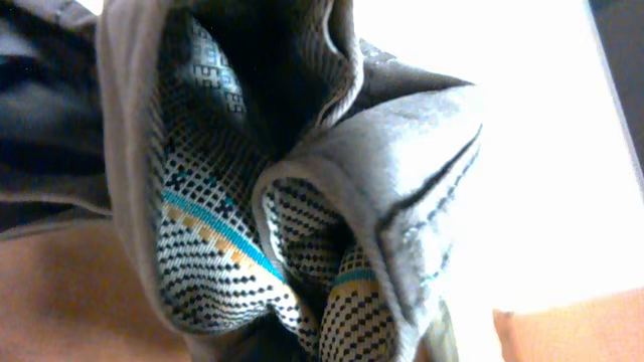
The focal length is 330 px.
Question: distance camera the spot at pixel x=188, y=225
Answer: It's 79 millimeters away.

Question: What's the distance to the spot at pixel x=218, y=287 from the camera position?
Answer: About 79 millimeters from the camera.

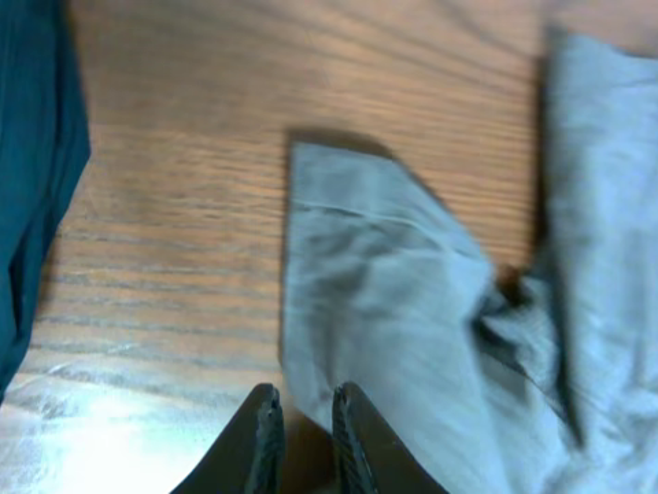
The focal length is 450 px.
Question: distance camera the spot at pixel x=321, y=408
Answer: It's 251 millimeters away.

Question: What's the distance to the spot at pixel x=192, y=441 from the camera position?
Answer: About 226 millimeters from the camera.

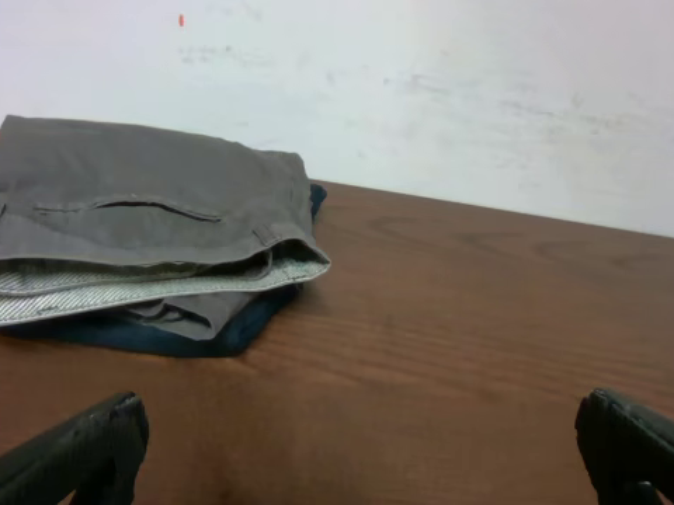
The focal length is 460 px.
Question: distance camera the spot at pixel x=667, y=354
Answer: It's 403 millimeters away.

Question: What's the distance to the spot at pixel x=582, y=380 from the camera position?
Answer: About 358 millimeters from the camera.

